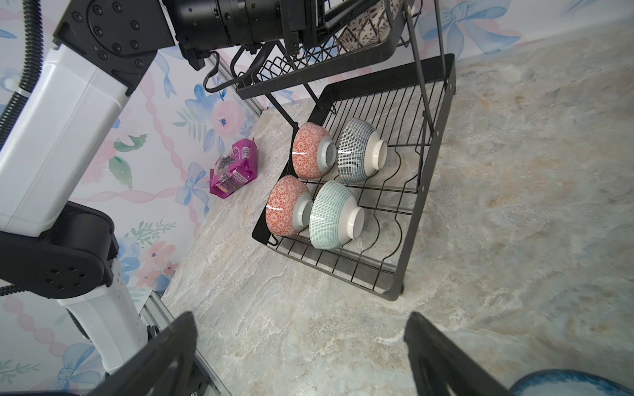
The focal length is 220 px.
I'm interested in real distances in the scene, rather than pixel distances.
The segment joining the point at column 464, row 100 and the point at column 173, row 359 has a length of 54.0 cm.
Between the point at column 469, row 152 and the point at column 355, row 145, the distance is 19.1 cm.
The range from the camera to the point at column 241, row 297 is 49.6 cm.
